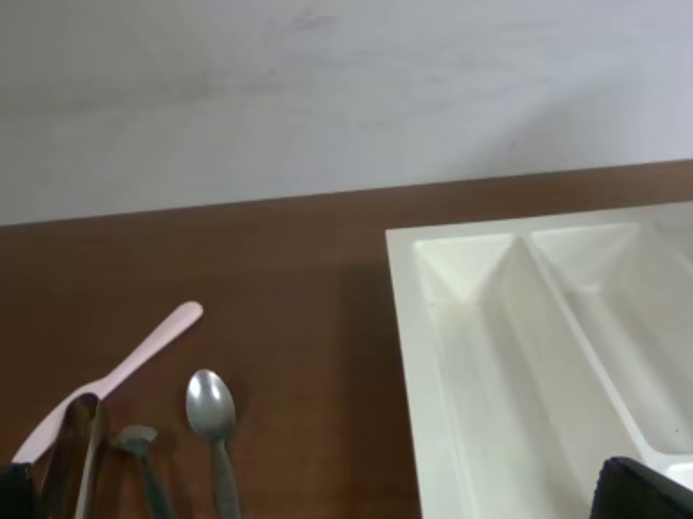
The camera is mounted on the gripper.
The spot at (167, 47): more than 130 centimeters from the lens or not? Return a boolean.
false

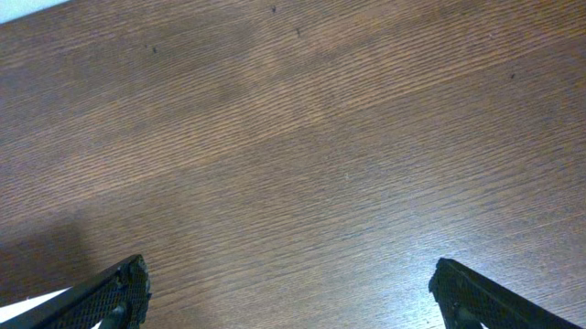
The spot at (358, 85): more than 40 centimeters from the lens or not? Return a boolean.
false

